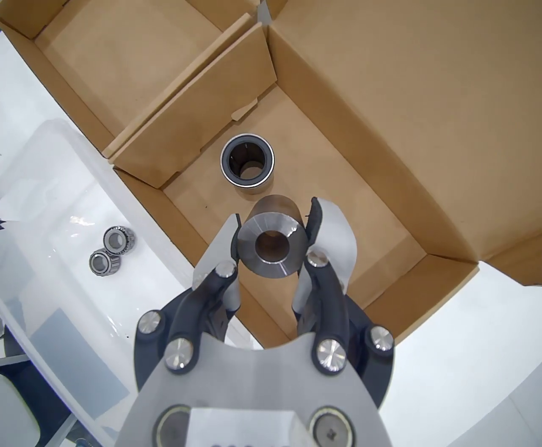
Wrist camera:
[request] Could a parallel gripper set to 20 mm close around the dark sleeve at (247, 161)? (Y/N)
[reply] N
[request] Range to the steel bushing at (271, 243), in mm?
[reply] 114
